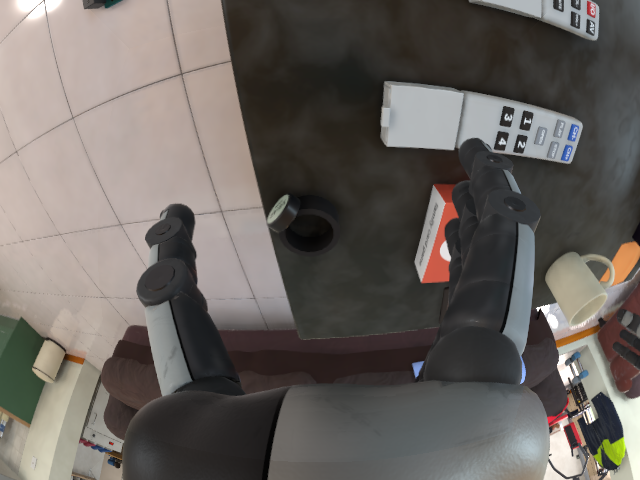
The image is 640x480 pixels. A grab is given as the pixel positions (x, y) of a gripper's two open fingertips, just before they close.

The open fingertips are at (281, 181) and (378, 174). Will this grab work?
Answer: No

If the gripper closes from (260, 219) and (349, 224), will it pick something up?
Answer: Yes

